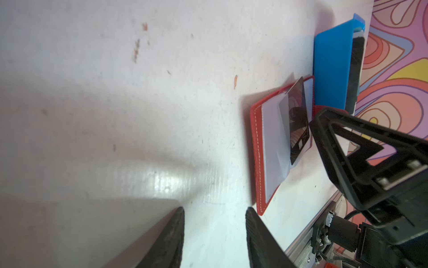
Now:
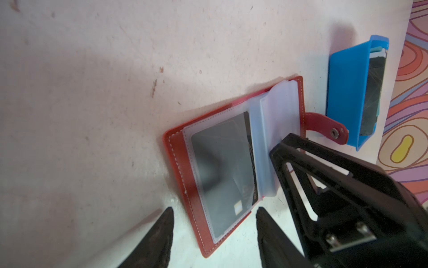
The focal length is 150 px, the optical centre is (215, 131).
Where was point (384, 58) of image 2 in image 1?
[363, 38]
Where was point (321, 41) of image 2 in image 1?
[307, 21]
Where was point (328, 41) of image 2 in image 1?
[313, 22]
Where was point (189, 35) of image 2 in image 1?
out of view
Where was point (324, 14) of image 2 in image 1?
out of view
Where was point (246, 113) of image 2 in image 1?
moved
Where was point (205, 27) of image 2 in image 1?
out of view
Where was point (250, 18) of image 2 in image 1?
out of view
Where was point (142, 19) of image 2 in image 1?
out of view
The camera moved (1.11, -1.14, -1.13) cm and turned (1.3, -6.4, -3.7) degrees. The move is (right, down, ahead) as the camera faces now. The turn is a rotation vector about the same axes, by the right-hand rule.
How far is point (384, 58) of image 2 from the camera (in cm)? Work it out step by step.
In image 1: (363, 38)
Lens distortion: small, but non-square pixels can throw off triangulation
Estimated depth ≈ 18.4 cm
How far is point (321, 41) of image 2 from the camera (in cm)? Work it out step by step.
In image 1: (307, 21)
Lens distortion: small, but non-square pixels can throw off triangulation
Estimated depth ≈ 18.3 cm
